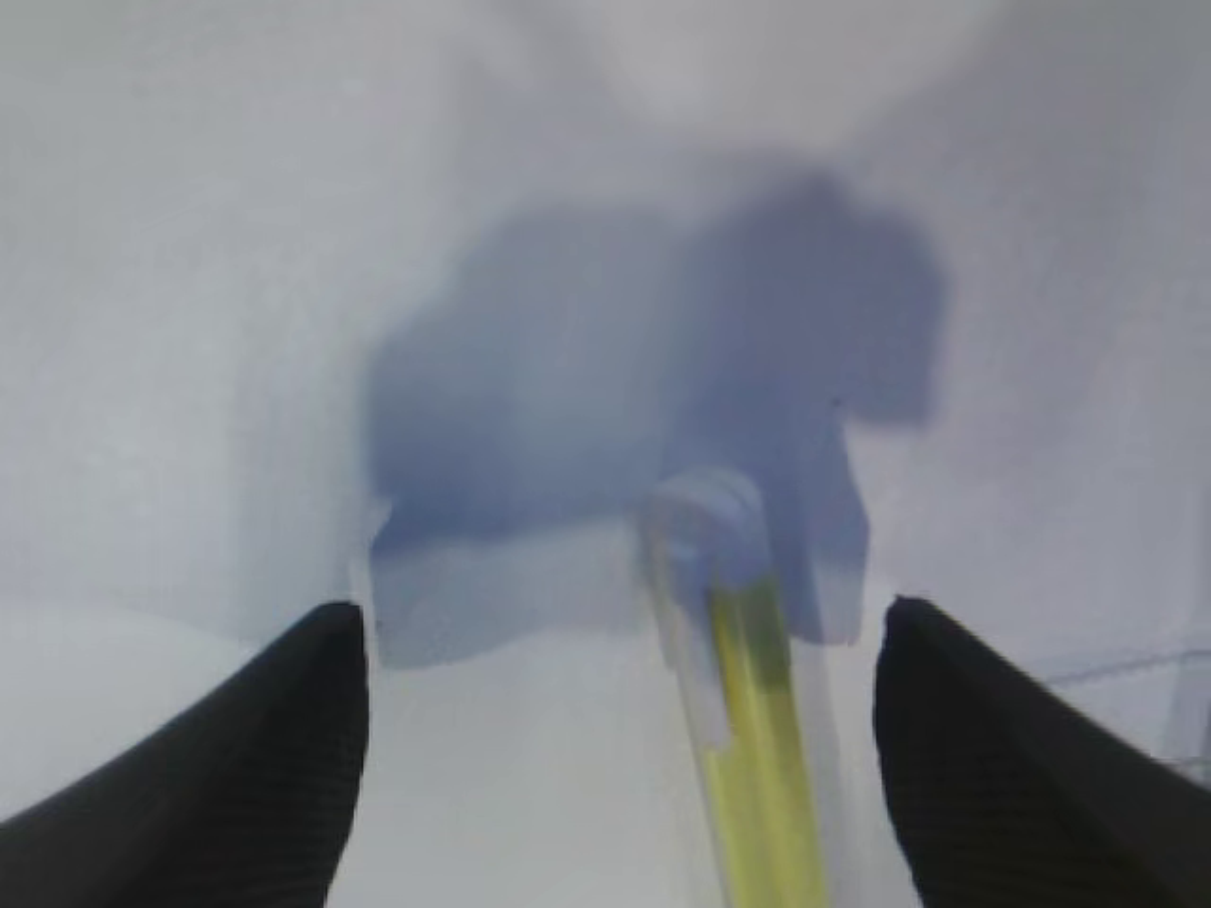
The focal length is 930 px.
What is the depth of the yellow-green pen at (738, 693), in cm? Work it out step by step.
True span ≈ 1.5 cm
Endpoints: (686, 703), (792, 683)
Apparent span = √((792 − 686)² + (703 − 683)²) = 108 px
Depth = focal length × true span ÷ apparent span = 930 × 1.5 ÷ 108 = 12.9 cm
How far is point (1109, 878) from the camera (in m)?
0.069
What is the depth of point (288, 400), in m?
0.117
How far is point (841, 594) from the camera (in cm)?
12.9
